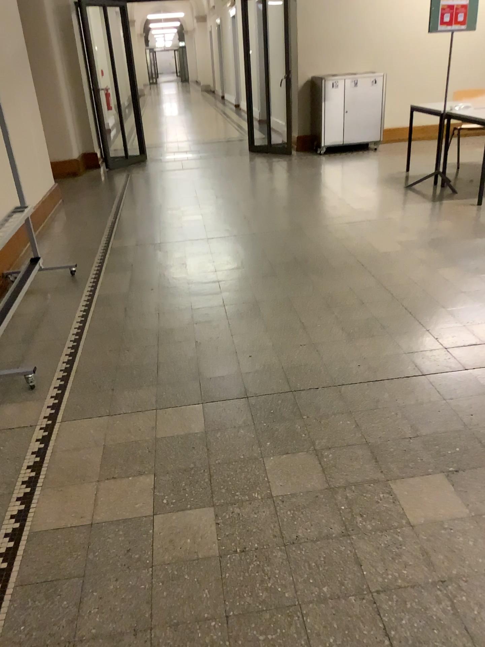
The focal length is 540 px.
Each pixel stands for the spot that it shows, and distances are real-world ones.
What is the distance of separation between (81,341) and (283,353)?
112 cm

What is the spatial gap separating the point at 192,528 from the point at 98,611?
14.3 inches

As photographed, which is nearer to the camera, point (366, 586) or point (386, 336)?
point (366, 586)

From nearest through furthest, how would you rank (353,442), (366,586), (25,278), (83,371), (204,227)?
(366,586)
(353,442)
(83,371)
(25,278)
(204,227)

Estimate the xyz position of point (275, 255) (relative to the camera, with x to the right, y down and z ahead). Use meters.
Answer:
(0.25, -0.45, 3.96)

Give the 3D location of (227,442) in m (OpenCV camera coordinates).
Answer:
(-0.05, 0.49, 2.10)

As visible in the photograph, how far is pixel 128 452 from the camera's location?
81.6 inches

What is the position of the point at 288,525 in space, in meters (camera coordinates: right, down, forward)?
(0.15, 0.66, 1.70)

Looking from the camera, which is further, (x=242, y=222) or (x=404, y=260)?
(x=242, y=222)

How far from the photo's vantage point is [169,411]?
231 cm

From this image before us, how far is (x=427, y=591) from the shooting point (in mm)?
1462

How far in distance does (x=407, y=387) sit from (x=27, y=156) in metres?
2.98

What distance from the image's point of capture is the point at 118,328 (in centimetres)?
305

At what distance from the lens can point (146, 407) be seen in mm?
2346

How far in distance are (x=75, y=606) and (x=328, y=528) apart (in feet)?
2.52

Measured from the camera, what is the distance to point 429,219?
14.8 ft

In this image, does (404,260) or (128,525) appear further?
(404,260)

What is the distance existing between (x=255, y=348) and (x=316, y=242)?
1.67m

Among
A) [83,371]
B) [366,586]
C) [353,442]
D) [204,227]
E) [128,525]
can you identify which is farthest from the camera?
[204,227]

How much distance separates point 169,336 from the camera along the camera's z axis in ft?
9.61

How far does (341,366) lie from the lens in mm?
2523

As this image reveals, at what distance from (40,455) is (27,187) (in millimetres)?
2305

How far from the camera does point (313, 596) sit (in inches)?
58.0
